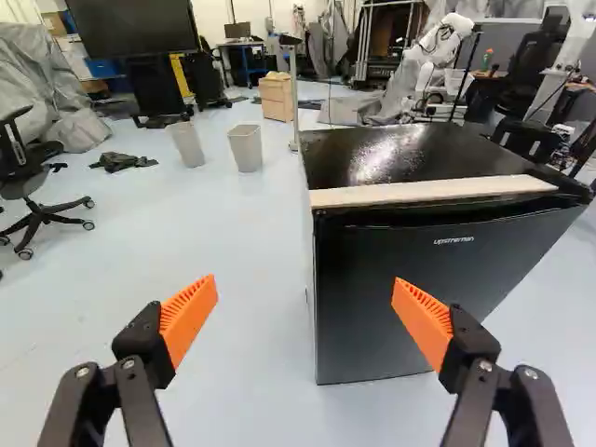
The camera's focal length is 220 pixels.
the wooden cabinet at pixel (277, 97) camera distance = 331.9 cm
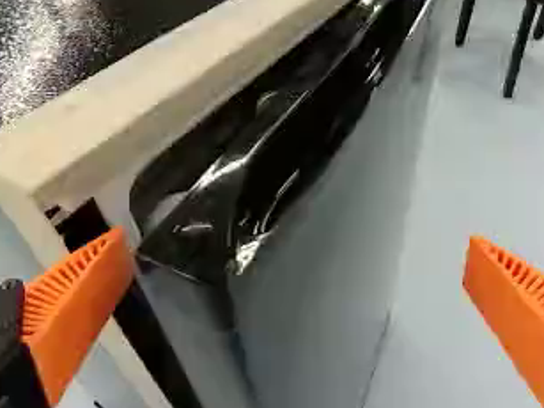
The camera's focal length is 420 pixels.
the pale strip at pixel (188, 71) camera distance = 21.5 cm
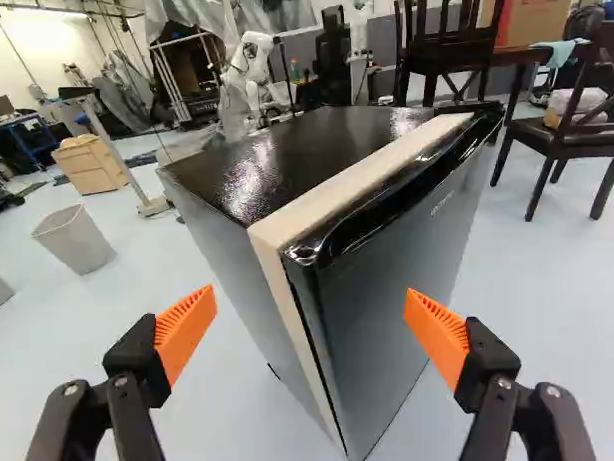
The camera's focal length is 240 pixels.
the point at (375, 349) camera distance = 35.7 cm
